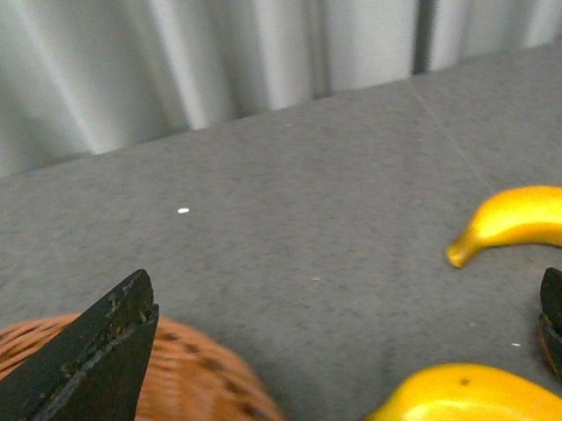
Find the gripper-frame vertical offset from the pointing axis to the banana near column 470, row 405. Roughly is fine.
Move 15 cm down.
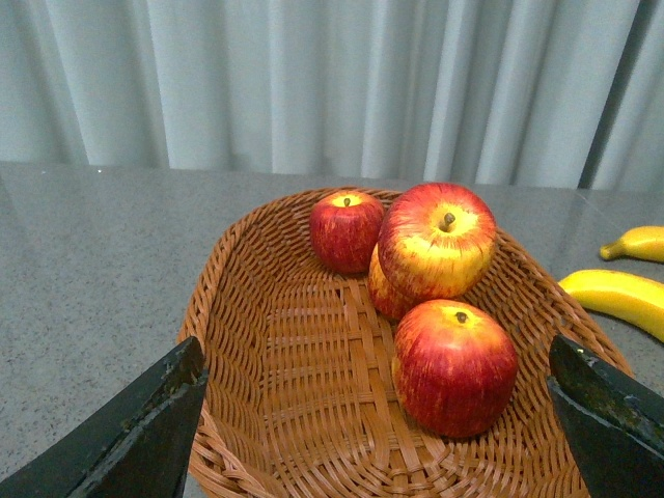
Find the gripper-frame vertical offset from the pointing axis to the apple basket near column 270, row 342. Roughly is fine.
Move 14 cm down.
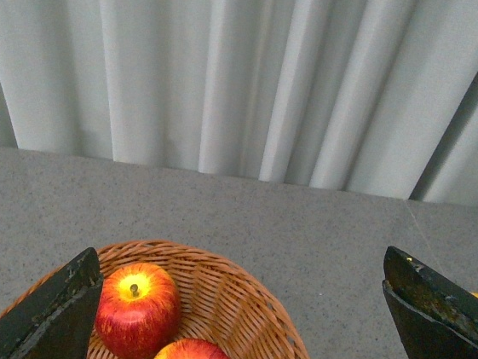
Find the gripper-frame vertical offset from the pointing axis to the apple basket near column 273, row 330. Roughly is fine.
Move 17 cm down.
